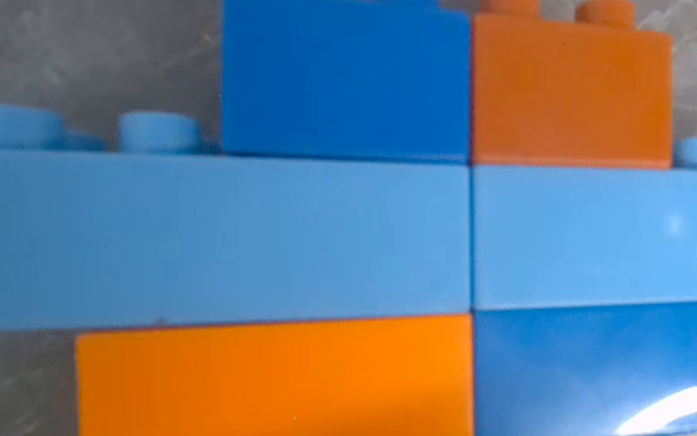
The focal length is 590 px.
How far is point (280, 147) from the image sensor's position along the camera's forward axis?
0.258ft

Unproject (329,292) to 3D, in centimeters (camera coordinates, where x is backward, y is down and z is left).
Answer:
(-7.7, 0.9, 0.2)

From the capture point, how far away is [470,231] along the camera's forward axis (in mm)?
79

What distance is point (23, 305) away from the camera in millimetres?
76

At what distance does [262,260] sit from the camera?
0.254 ft

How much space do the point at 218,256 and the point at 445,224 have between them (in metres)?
0.029

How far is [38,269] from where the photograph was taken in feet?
0.250

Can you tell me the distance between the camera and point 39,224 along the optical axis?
0.076m

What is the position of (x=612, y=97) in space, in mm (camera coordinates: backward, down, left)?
(-81, -17, -39)

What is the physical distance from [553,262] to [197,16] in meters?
0.071

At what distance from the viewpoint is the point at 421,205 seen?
0.258 ft

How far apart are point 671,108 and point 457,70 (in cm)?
3.3

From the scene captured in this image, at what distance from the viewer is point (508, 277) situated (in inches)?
3.10

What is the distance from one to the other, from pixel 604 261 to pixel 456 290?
0.88 inches

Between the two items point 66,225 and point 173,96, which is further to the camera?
point 173,96

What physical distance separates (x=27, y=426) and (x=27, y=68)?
0.174 ft

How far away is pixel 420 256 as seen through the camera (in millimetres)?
78

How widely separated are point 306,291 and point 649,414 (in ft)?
0.172

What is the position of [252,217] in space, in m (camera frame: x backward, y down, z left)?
(-0.078, 0.000, 0.011)

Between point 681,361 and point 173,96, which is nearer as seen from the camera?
point 681,361

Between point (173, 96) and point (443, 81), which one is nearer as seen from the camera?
point (443, 81)
